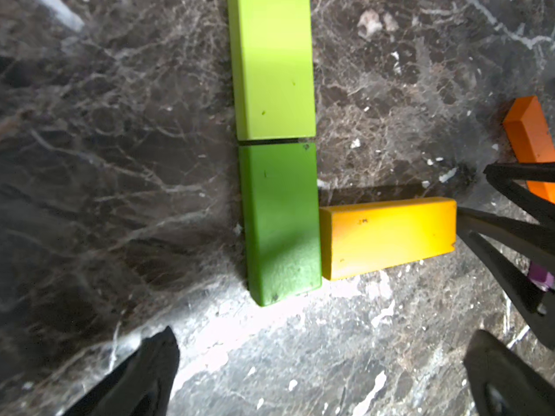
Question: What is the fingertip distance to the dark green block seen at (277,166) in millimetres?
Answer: 60 mm

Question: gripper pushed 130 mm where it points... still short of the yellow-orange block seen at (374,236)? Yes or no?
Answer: no

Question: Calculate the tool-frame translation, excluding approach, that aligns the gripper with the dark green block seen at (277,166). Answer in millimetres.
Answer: left 15 mm / up 38 mm

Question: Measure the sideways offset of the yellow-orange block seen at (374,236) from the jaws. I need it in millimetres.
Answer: right 28 mm

